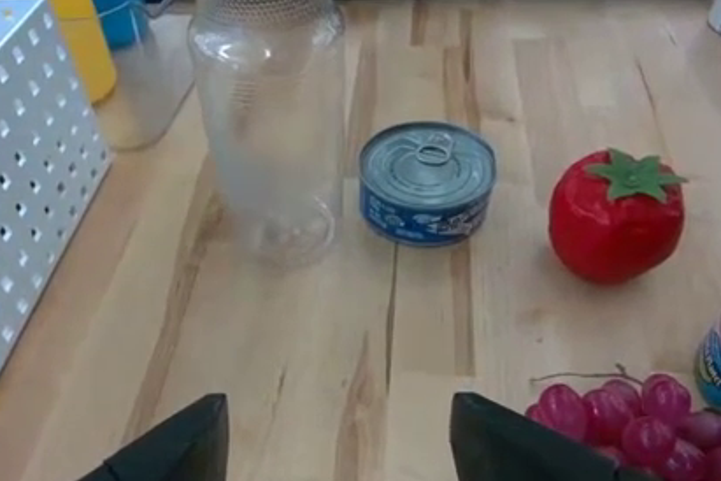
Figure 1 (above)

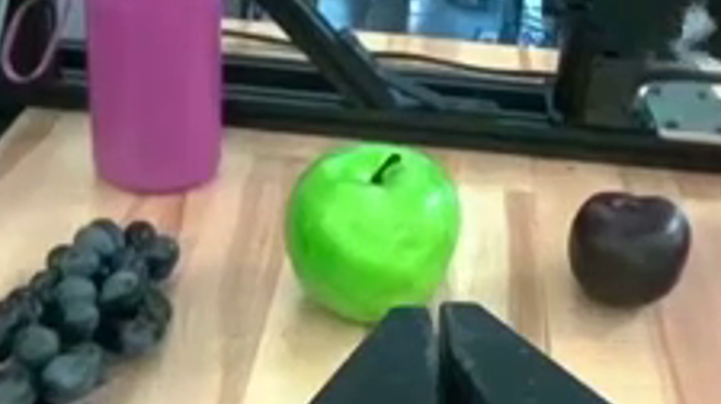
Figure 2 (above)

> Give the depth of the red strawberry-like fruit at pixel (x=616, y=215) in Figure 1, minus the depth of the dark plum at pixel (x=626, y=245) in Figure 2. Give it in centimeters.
-20.6cm
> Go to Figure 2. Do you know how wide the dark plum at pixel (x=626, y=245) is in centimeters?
Roughly 5.5cm
